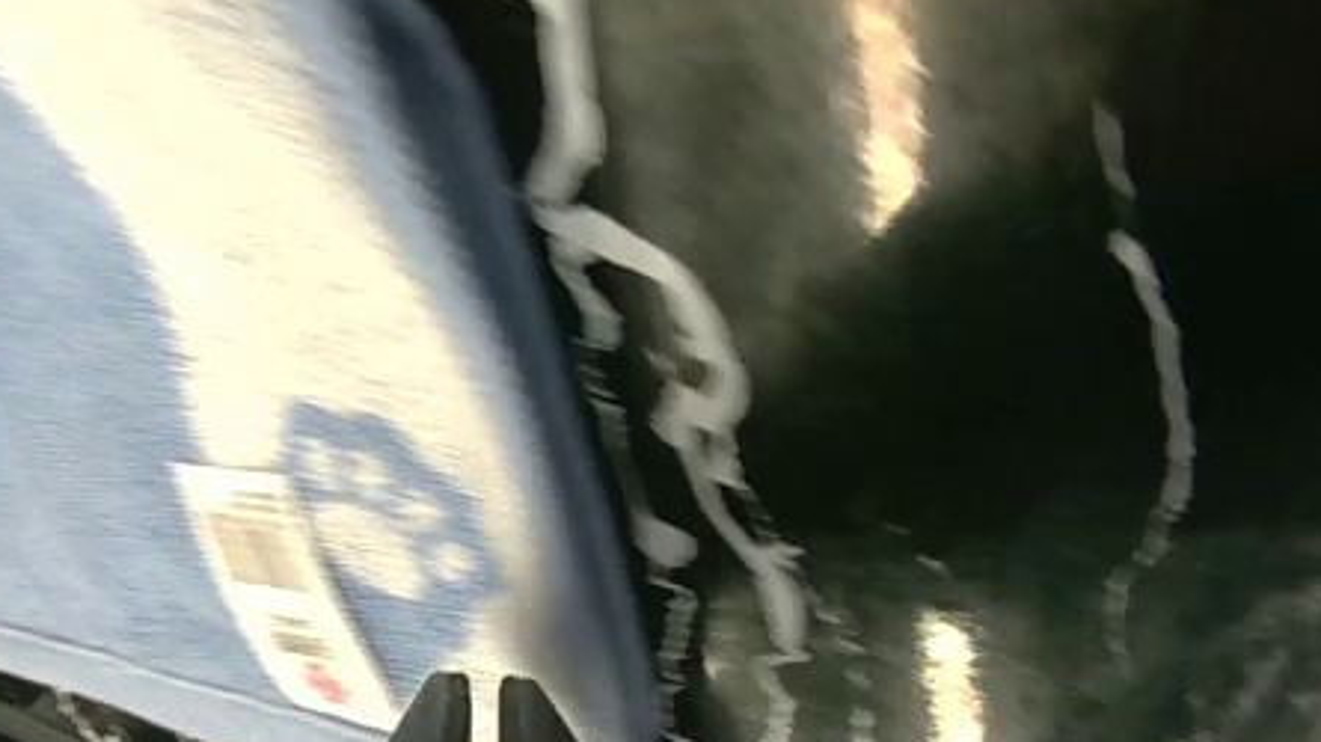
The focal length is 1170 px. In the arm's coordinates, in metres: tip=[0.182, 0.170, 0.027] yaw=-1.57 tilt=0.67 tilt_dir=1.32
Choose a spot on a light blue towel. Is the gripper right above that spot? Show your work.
Light blue towel: at (90, 203)
Going straight down, the gripper lands at: (532, 652)
Error right in the picture ≈ -0.074 m
Error up in the picture ≈ 0.044 m
Picture right, in the arm's axes = (cos(yaw), sin(yaw)) = (cos(-1.57), sin(-1.57)) = (0.001, -1.000)
Picture up, in the arm's axes = (-sin(yaw), cos(yaw)) = (1.000, 0.001)
Move = error right × picture right + error up × picture up = -0.074 × (0.001, -1.000) + 0.044 × (1.000, 0.001) = (0.044, 0.074) m
Target = tip + move = (0.182, 0.170) + (0.044, 0.074) = (0.226, 0.244) m
Length of the move = √(0.044² + 0.074²) = 0.086 m
Lined up (within 0.02 m)? 0.086 ≥ 0.02, so no
